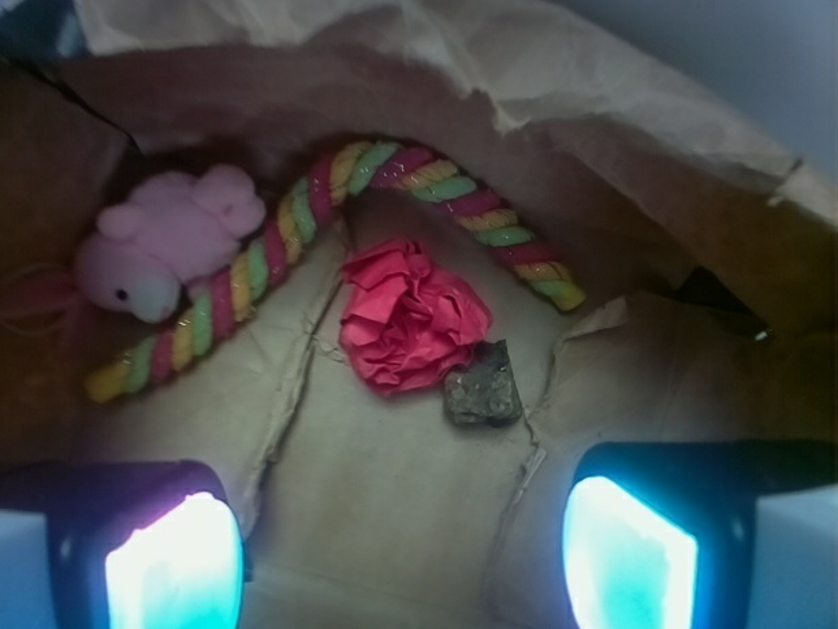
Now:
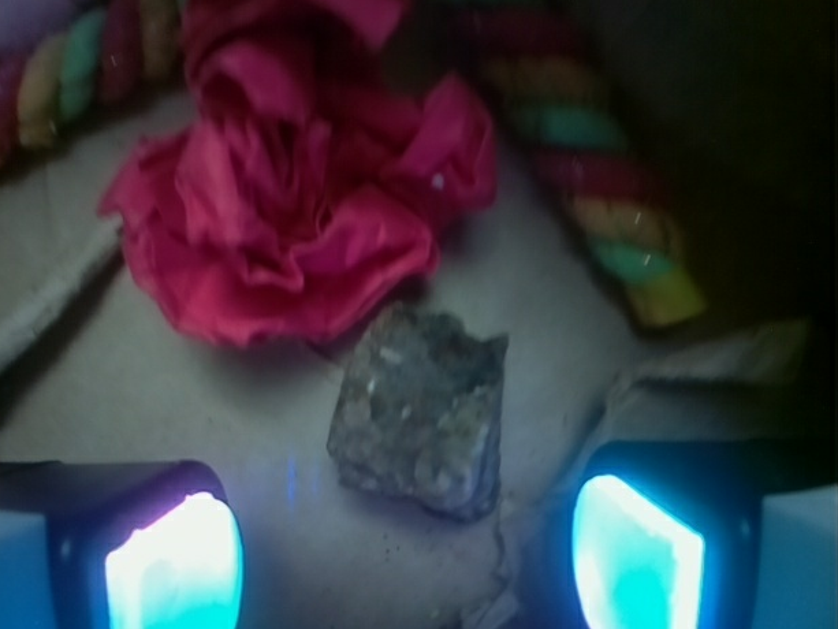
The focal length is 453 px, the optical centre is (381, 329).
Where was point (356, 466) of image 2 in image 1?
[464, 414]
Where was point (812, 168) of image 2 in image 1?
[618, 220]
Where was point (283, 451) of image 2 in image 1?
[419, 422]
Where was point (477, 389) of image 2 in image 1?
[501, 368]
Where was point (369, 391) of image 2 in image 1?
[459, 383]
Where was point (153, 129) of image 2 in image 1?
[296, 289]
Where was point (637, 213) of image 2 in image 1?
[543, 267]
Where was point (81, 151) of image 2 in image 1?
[262, 312]
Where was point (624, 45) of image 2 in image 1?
[516, 193]
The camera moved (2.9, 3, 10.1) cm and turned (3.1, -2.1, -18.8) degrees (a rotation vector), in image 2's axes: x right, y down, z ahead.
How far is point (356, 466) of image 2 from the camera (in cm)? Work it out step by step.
In image 1: (464, 414)
Lens distortion: small
With the camera's turn undone = (464, 414) rotated by (-3.1, 2.1, 18.8) degrees = (446, 465)
Disparity in x = 446 - 356 = 90 px
Pixels from centre = 446 - 381 = 65 px
Depth = (focal length × move right - pixels from centre × move ahead) / disparity = (453 × 2.9 - 65 × 10.1) / 90 = (1313.7 - 656.5) / 90 = 657.2 / 90 = 7.3 cm
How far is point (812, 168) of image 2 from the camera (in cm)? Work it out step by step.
In image 1: (618, 220)
Lens distortion: too large to triangulate
Depth by eye ≈ 7.6 cm
